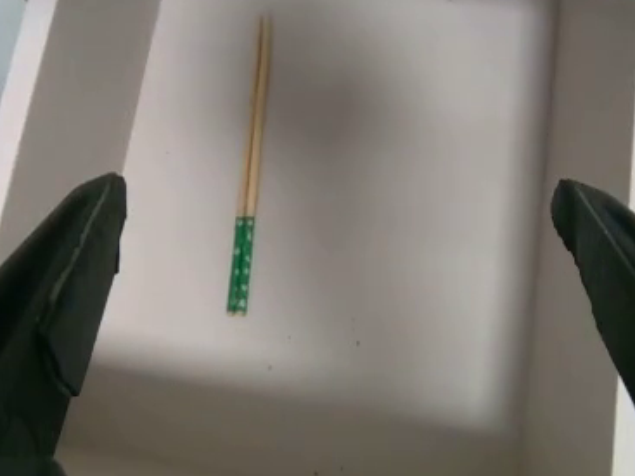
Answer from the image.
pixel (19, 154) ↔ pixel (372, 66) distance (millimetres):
258
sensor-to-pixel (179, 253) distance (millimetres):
430
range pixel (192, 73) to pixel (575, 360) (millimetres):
333
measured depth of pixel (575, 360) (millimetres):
329
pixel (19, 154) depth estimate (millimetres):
299
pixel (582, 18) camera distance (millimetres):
373
